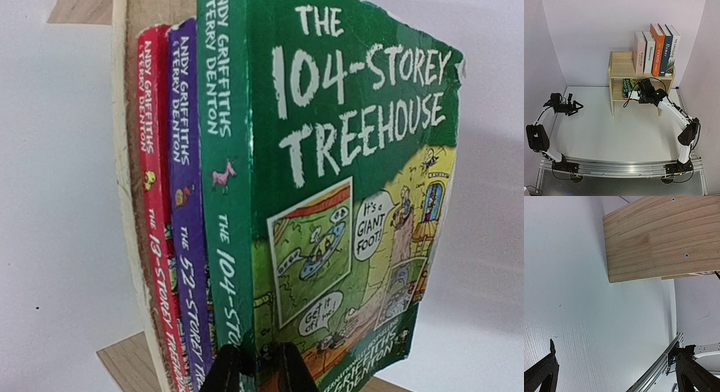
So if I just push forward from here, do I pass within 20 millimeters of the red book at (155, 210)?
no
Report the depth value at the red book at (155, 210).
106 millimeters
